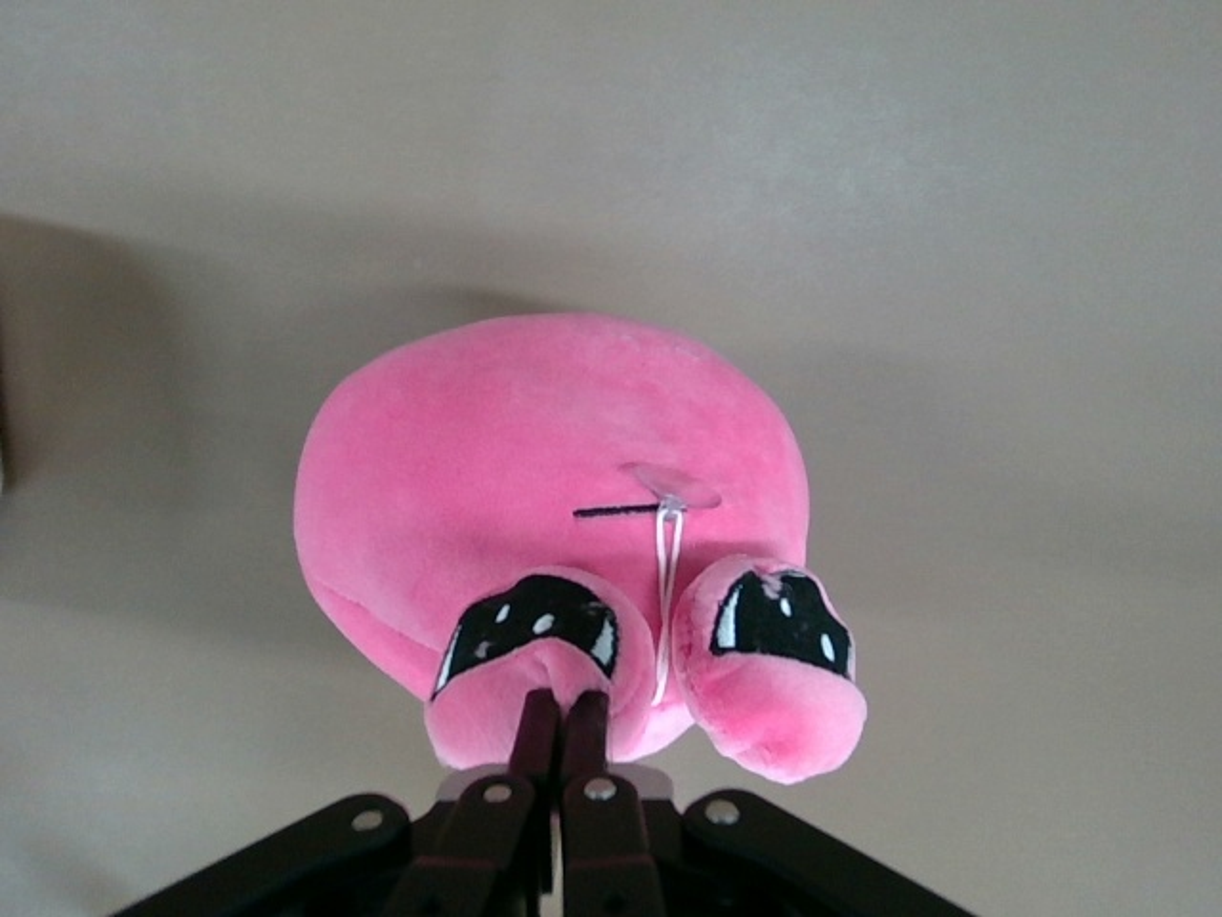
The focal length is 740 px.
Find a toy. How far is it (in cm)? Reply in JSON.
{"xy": [548, 501], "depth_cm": 21.6}
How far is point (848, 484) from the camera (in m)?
0.465
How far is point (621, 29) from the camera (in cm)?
38.1
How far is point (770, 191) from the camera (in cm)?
40.7
